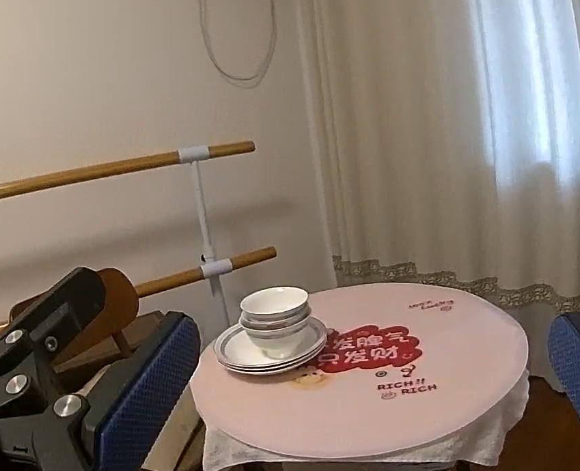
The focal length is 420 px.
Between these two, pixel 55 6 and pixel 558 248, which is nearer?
pixel 558 248

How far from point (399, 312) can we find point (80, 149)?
4.908 feet

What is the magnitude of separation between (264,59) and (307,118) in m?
0.406

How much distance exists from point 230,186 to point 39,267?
1.010m

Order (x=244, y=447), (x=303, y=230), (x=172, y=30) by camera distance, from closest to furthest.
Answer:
(x=244, y=447) < (x=172, y=30) < (x=303, y=230)

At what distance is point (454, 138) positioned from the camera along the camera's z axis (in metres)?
1.475

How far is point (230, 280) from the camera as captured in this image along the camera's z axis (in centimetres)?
210.3

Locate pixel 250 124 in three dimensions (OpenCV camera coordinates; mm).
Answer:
(-213, -561, 2126)

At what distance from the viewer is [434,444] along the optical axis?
46.4 centimetres

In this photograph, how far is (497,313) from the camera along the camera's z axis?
744 millimetres

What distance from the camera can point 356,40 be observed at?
5.744 feet

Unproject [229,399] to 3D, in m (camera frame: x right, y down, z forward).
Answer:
(-0.104, 0.262, 0.643)

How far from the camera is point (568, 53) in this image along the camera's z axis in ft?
3.327

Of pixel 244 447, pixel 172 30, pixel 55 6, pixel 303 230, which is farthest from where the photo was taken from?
pixel 303 230

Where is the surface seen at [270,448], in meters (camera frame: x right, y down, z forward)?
(-0.036, 0.282, 0.514)

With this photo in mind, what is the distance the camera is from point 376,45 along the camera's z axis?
1.704 meters

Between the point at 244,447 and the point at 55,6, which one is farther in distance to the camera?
the point at 55,6

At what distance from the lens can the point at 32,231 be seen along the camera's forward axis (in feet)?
5.099

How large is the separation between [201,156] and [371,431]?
136.5cm

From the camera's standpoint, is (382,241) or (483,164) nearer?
(483,164)

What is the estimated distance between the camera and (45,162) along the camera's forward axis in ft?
5.186

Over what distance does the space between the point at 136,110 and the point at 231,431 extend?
1.609 m

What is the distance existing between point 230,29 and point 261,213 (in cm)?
97.4
